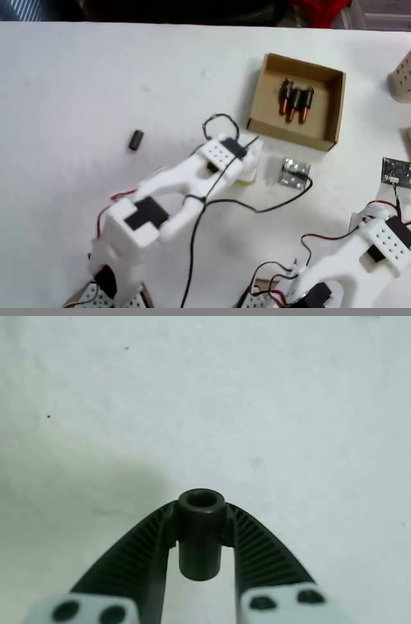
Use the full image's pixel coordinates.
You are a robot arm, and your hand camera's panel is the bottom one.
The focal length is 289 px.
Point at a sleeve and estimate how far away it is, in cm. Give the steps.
Pixel: (199, 540)
Edge pixels: (202, 488), (202, 580)
Span in pixels = 580 - 488 = 92 px
Actual span: about 4.0 cm
Depth = focal length * actual span / span in pixels = 289 * 4.0 / 92 = 12.6 cm
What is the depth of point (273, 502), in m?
0.167
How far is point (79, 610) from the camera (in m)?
0.072
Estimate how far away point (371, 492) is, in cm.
18.1
